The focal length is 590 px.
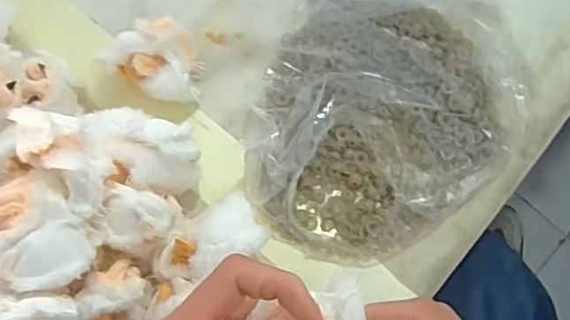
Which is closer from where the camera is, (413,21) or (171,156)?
(171,156)

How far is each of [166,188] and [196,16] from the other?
0.488ft

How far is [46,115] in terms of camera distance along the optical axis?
11.02 inches

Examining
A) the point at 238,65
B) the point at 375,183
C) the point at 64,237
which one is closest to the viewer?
the point at 64,237

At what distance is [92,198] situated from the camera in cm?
29.2

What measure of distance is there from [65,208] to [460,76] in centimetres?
24.8

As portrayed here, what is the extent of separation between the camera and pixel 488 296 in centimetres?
41.2

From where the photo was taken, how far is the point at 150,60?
37.4 cm

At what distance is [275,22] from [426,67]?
0.110 meters

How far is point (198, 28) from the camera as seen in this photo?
0.416 m

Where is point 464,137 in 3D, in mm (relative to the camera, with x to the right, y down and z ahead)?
(112, -14, 366)

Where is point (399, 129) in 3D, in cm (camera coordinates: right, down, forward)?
(7.3, -1.9, 37.4)

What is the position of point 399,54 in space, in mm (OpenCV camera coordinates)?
(75, -69, 386)

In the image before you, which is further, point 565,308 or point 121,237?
point 565,308

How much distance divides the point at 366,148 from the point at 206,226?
11.2 centimetres

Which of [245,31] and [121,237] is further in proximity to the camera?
[245,31]

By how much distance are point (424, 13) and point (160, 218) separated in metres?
0.219

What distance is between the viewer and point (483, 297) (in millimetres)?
412

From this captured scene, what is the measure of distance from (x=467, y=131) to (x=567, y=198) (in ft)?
2.695

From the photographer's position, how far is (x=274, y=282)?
26.8cm

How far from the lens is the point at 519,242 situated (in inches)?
35.78

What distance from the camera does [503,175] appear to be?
36.8 centimetres

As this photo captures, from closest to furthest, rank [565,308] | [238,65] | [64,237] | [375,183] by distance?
[64,237]
[375,183]
[238,65]
[565,308]
